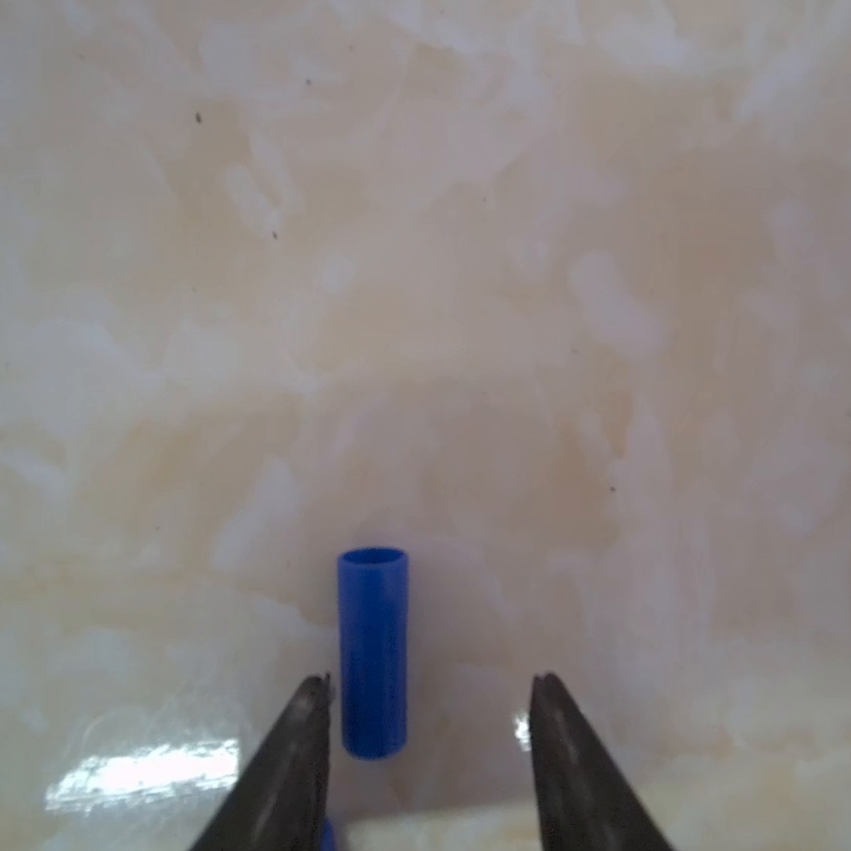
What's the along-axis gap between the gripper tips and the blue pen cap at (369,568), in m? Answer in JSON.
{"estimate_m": 0.013}
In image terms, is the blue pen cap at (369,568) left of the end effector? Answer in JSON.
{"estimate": true}
